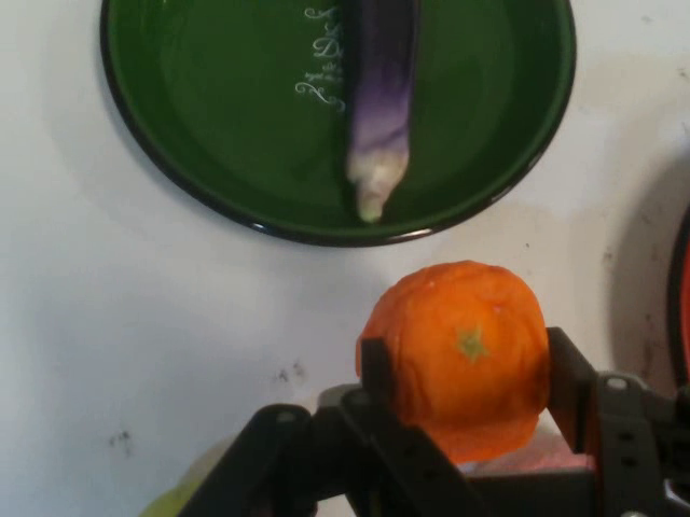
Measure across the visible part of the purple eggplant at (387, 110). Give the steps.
Actual size ≈ 2.8 cm
Edges: (350, 109), (410, 112)
Apparent size = √((410 − 350)² + (112 − 109)²) = 60 px
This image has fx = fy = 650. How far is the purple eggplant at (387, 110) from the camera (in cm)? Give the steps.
Distance from the camera = focal length × actual size / apparent size = 650 × 2.8 / 60 = 30.3 cm
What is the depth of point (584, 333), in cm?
30.4
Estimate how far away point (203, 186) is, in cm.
27.7
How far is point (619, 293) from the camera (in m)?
0.311
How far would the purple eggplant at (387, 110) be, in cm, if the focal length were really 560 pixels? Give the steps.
Distance from the camera = focal length × actual size / apparent size = 560 × 2.8 / 60 = 26.1 cm
